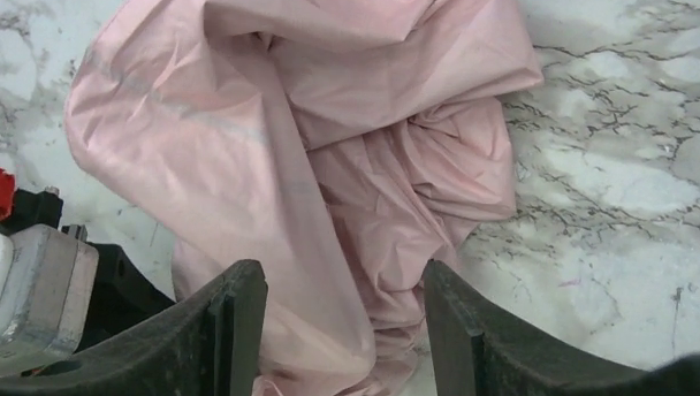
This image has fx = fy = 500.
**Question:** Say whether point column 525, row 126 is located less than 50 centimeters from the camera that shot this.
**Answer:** Yep.

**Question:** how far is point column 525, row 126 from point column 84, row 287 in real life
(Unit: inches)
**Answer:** 9.0 inches.

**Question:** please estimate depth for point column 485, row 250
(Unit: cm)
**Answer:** 27.9 centimeters.

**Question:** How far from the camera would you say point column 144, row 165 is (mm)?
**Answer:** 187 millimeters.

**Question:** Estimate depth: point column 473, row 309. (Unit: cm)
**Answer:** 9.9 centimeters.

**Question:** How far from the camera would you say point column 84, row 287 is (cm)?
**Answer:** 17.2 centimeters.

